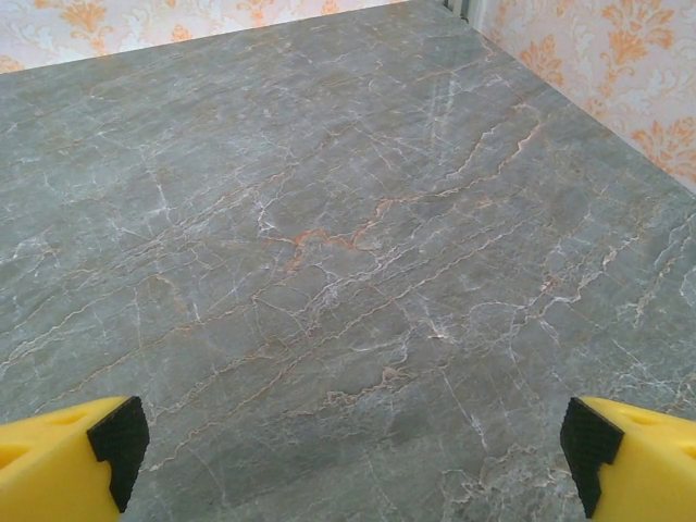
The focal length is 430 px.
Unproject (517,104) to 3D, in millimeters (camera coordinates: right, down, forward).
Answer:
(113, -104, 289)

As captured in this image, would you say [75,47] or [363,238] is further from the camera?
[75,47]

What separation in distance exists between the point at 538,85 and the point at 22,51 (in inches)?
16.27

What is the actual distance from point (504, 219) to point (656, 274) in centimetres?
7.3

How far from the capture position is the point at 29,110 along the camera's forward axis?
29.9cm

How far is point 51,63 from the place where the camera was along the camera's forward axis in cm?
36.1

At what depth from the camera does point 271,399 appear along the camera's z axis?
162mm

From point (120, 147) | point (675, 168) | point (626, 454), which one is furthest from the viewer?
point (675, 168)

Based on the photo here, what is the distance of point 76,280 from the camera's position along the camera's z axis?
0.20 m

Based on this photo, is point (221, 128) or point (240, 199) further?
point (221, 128)

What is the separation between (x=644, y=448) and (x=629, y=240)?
0.562 ft

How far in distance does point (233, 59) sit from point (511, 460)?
33.9 centimetres

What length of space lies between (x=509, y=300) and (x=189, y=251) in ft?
0.51

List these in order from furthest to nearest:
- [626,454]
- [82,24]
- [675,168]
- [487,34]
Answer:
[487,34] > [82,24] > [675,168] > [626,454]

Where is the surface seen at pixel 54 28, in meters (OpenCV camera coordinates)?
(-0.245, -0.189, 0.348)

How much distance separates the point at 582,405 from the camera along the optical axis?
3.41 inches

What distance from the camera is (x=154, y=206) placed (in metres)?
0.23

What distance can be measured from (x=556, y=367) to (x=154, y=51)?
1.240 ft

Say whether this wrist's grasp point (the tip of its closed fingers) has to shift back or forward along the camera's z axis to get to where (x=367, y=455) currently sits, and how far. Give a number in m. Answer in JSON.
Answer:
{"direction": "forward", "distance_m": 0.055}

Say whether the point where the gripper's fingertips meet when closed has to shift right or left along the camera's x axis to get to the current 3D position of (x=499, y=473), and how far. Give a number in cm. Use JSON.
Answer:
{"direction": "right", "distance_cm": 5.0}

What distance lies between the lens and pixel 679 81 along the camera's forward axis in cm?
27.0

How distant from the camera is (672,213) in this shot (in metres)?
0.22

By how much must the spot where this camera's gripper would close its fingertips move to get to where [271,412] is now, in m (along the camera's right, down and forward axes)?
(-0.031, 0.023, 0.066)

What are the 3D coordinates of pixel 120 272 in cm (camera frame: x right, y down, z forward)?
(-11.2, 0.7, 20.4)

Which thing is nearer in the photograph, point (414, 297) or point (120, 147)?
point (414, 297)

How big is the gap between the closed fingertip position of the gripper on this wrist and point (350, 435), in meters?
0.07

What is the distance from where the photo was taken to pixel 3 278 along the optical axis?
0.665 feet
